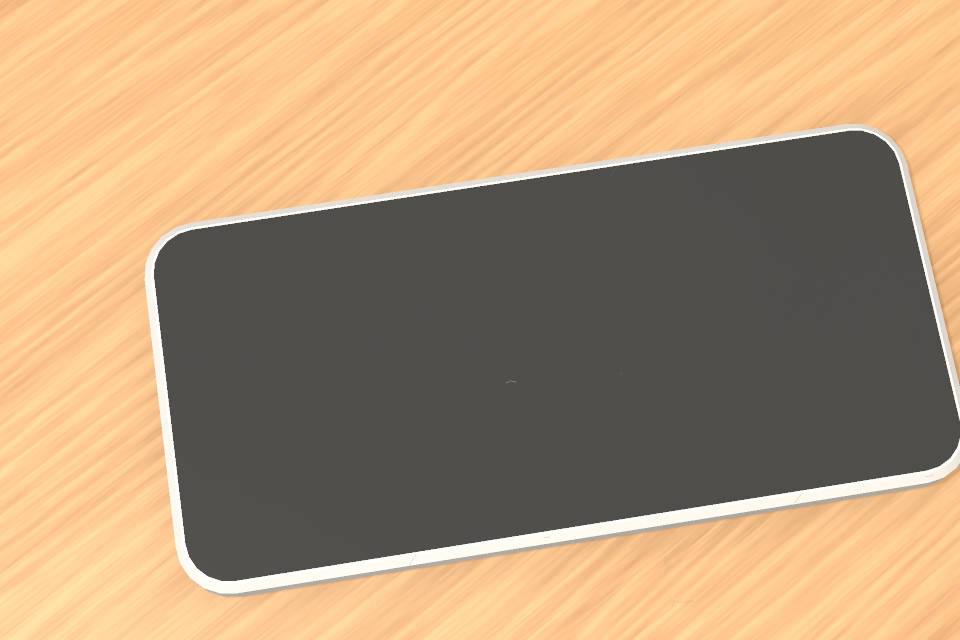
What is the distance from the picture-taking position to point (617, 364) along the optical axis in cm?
32.9

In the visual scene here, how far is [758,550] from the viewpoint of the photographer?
0.328m

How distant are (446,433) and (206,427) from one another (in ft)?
0.142

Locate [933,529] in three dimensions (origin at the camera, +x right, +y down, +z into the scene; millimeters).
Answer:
(83, 38, 329)

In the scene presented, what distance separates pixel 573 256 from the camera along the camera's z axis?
0.334m

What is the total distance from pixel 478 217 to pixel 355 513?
6.0 centimetres

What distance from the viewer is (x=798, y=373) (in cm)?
32.8

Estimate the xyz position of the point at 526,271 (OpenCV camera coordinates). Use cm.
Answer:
(0.9, -0.9, 33.3)

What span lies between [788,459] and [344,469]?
80 millimetres

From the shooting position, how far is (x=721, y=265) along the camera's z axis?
334 millimetres

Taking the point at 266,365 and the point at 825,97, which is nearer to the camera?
the point at 266,365

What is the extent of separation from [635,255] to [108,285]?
99mm

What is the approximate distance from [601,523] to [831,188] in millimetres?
77

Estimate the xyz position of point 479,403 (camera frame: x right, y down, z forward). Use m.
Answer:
(0.000, 0.015, 0.327)

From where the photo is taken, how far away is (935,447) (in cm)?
32.5

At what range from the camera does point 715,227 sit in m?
0.336

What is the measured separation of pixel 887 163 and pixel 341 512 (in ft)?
0.397

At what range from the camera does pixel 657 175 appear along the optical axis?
0.338m

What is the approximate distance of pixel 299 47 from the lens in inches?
13.94
